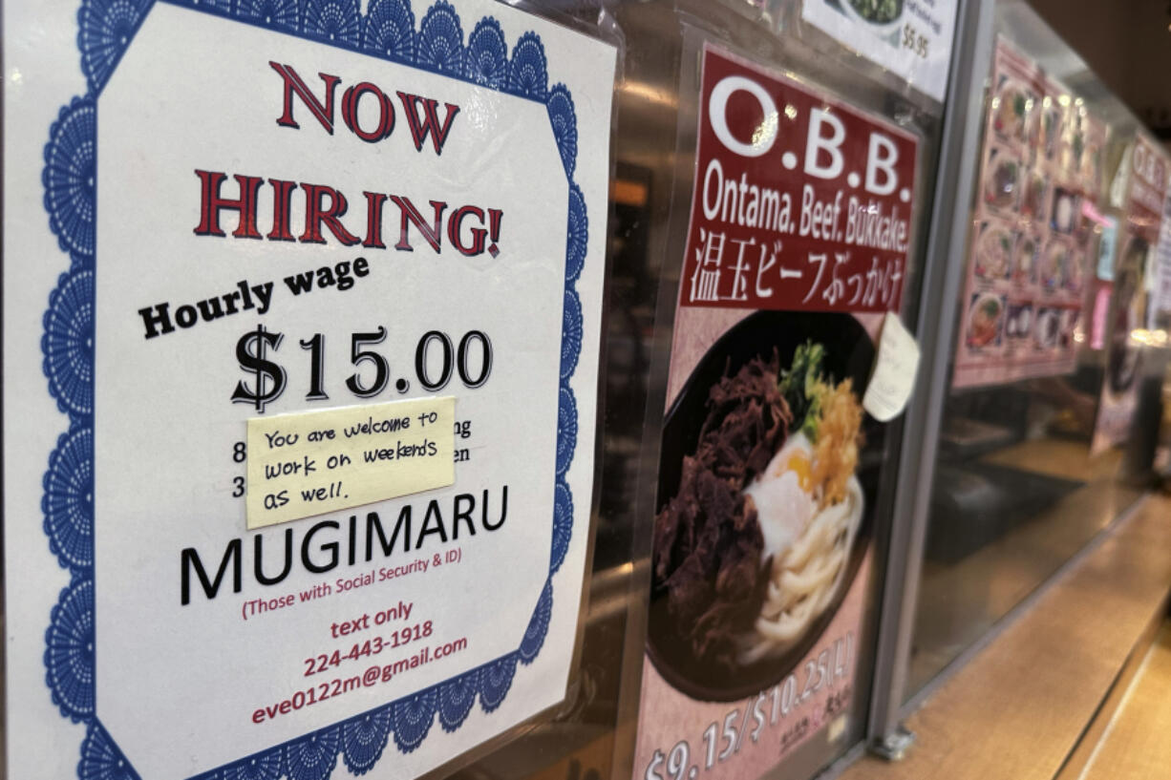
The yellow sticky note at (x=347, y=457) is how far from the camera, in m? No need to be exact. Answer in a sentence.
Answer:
From where the picture was taken, the yellow sticky note at (x=347, y=457) is about 0.39 meters away.
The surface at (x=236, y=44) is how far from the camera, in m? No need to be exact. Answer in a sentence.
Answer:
From where the picture was taken, the surface at (x=236, y=44) is about 0.35 meters away.
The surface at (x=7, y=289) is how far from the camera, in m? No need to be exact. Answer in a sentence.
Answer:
From where the picture was taken, the surface at (x=7, y=289) is about 0.32 meters away.
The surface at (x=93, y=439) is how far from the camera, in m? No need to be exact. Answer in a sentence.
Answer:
From where the picture was taken, the surface at (x=93, y=439) is about 0.34 meters away.
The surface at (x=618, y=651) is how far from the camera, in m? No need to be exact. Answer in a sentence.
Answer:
From where the picture was taken, the surface at (x=618, y=651) is about 0.51 meters away.
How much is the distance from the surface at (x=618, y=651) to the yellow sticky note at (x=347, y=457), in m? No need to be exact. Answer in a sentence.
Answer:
The 3D distance between the surface at (x=618, y=651) and the yellow sticky note at (x=347, y=457) comes to 0.18 meters.
